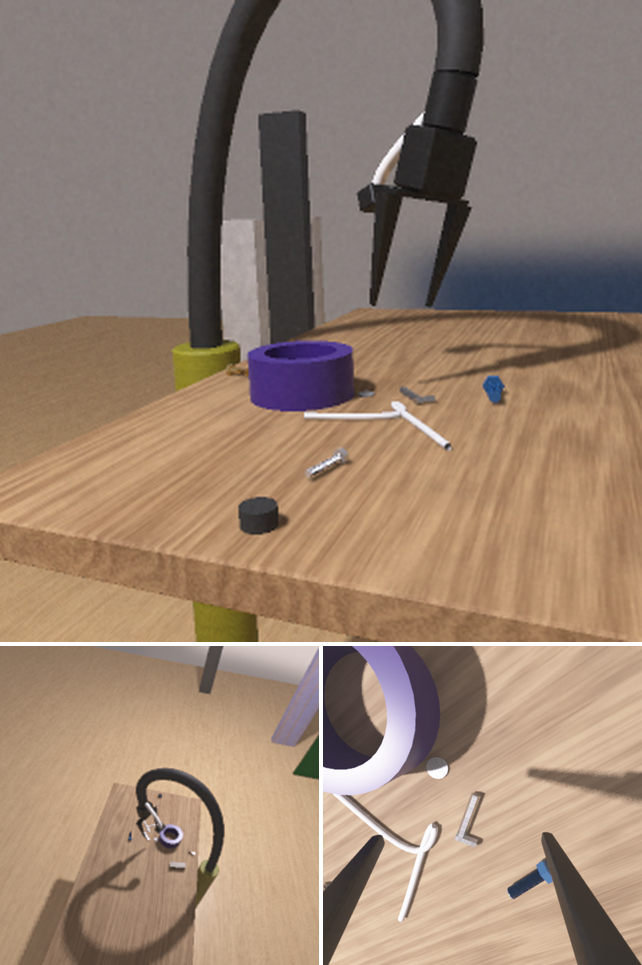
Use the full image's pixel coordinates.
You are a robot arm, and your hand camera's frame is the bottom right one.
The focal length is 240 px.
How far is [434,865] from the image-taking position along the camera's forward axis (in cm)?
23.2

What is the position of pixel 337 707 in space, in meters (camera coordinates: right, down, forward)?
(-0.114, -0.077, 0.190)

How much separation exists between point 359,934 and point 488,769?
250mm

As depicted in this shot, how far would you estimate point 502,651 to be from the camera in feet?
0.529

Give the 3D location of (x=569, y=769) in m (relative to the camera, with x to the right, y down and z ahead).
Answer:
(0.068, -0.028, 0.184)

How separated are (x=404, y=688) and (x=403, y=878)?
0.181 meters

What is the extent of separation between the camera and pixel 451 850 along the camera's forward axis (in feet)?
0.735

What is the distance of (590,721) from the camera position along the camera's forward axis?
170mm

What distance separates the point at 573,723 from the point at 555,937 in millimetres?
211

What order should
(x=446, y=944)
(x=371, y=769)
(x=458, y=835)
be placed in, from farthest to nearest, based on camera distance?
(x=446, y=944) → (x=458, y=835) → (x=371, y=769)

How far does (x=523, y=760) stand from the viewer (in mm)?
186

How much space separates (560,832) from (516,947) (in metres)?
0.145

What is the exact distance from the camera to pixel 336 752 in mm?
182

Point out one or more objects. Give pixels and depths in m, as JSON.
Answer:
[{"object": "bolt", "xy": [531, 880], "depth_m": 0.209}, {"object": "coin", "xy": [437, 768], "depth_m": 0.195}, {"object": "hex key", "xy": [468, 821], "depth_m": 0.202}]

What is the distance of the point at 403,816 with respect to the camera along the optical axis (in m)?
0.217

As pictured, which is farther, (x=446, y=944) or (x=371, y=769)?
(x=446, y=944)

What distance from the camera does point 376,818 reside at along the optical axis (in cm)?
22.2
